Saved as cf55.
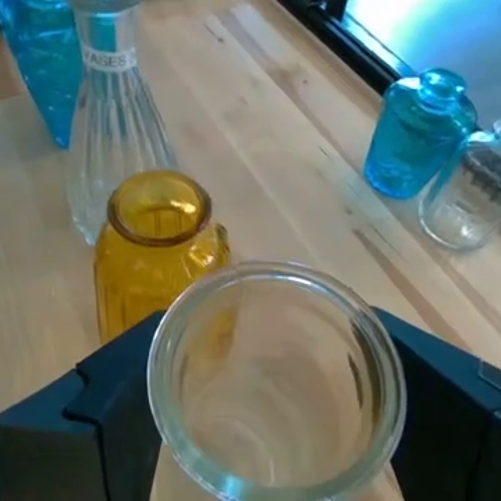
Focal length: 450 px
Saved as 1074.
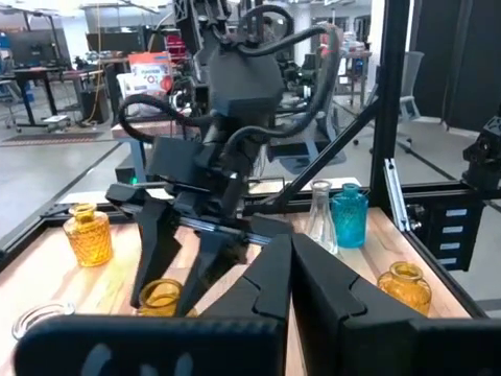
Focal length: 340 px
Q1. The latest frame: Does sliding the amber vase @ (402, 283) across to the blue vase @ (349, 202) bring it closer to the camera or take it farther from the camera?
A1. farther

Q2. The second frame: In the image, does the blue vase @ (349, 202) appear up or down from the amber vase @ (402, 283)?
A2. up

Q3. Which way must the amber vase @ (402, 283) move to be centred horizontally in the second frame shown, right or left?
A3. left

